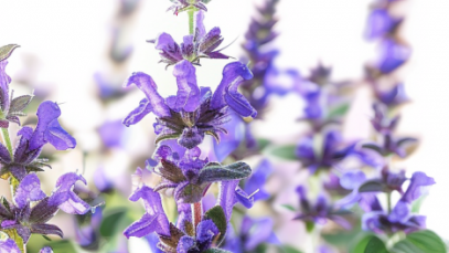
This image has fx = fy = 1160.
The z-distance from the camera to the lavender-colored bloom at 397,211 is 50 cm.
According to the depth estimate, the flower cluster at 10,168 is 38 cm from the camera.
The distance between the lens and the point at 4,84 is 39 cm.
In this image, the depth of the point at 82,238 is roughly 58 cm.
